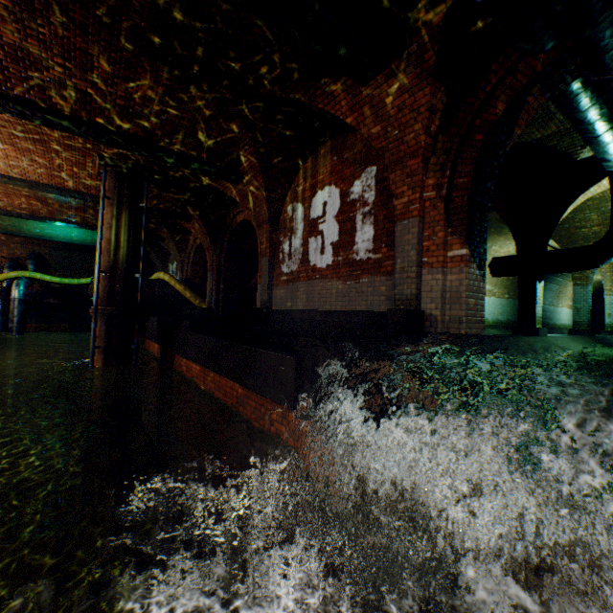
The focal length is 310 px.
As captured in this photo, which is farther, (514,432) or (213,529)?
(213,529)

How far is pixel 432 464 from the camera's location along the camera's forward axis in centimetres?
256

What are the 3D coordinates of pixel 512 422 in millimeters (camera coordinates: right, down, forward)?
(1847, 1041, 2742)

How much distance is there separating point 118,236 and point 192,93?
16.1ft

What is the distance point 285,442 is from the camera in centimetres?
412

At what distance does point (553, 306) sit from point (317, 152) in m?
24.9

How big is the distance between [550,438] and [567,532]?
2.58 feet

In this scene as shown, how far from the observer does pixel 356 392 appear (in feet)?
9.87

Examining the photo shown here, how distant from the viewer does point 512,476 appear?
2.11 meters

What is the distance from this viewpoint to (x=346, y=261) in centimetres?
666

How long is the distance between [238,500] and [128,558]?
3758mm

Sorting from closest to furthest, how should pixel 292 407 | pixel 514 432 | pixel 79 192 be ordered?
pixel 514 432
pixel 292 407
pixel 79 192

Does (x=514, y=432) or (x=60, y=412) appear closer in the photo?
(x=514, y=432)

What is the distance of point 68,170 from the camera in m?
9.38

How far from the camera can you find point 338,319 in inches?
260

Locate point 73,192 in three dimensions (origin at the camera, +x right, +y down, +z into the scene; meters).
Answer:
(-7.85, -3.82, 10.31)

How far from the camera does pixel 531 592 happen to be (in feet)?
6.66

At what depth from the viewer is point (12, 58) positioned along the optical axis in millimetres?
5152

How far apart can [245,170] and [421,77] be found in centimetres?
513

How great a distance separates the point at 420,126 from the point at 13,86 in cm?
729

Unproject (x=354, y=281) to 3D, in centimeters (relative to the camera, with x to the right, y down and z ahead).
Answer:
(101, -53, 641)

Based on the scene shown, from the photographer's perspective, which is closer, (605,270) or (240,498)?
(240,498)

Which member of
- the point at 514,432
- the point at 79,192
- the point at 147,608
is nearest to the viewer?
the point at 514,432
